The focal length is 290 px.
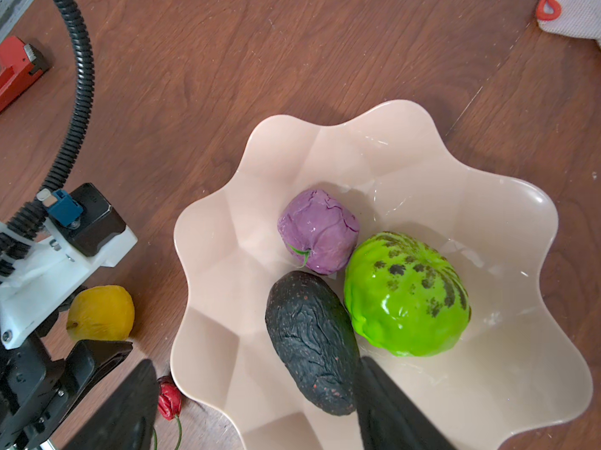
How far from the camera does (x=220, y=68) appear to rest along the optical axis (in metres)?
0.29

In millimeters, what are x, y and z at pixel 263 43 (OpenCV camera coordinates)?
(-41, -180, 295)

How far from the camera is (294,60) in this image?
29.1cm

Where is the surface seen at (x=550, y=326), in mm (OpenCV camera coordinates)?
(142, 55, 189)

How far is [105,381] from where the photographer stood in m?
0.25

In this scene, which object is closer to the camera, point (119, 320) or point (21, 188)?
point (119, 320)

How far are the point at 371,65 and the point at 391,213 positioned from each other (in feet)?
0.47

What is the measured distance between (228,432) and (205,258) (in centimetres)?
14.3

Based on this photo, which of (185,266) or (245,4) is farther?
(245,4)

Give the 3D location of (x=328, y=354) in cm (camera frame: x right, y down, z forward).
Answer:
(1.6, 7.7, 19.0)

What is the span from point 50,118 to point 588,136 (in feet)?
1.74

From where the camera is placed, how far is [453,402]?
0.21 metres

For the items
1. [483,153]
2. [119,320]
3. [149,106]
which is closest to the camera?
[119,320]

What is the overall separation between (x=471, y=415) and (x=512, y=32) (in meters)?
0.30

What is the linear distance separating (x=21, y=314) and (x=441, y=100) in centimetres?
34.6

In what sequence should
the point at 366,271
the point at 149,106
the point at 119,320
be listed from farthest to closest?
the point at 149,106
the point at 119,320
the point at 366,271

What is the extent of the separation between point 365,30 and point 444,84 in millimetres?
91

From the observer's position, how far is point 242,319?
0.23 m

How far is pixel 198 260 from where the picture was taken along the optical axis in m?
0.21

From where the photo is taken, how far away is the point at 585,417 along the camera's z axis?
0.770 ft

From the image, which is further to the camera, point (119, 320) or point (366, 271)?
point (119, 320)

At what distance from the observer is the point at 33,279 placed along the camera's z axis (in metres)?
0.14

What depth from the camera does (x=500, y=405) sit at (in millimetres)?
192
